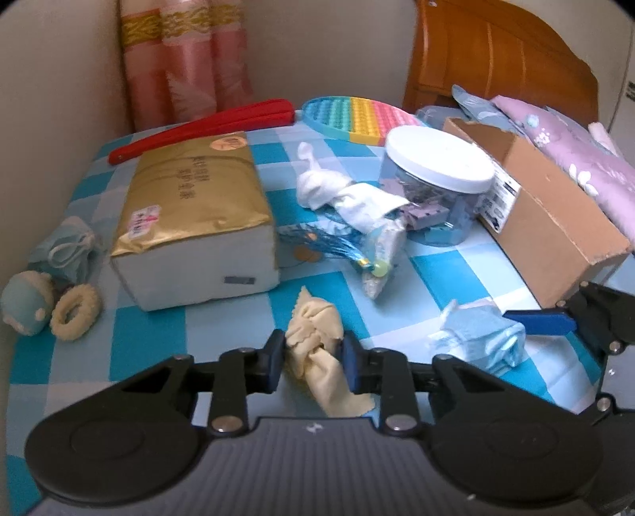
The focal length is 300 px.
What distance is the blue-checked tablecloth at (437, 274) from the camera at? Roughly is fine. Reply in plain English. 22 cm or so.
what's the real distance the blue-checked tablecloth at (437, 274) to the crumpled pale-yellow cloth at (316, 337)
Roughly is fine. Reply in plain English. Approximately 13 cm.
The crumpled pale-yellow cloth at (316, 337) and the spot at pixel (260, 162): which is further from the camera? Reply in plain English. I think the spot at pixel (260, 162).
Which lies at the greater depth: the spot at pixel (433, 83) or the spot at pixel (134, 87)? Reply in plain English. The more distant is the spot at pixel (433, 83).
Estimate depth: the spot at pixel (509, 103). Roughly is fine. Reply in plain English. Looks like 78 cm.
